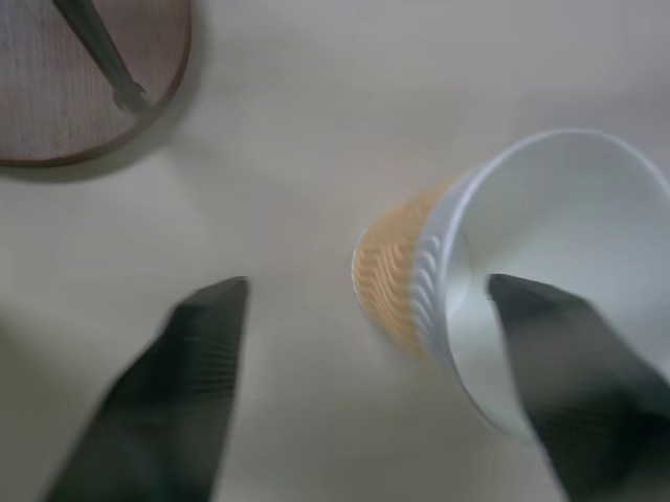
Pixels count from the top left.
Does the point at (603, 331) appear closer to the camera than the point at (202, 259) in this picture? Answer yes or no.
Yes.

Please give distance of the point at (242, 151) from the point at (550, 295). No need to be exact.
Somewhere around 12 centimeters.

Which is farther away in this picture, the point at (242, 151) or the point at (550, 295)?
The point at (242, 151) is the farther one.

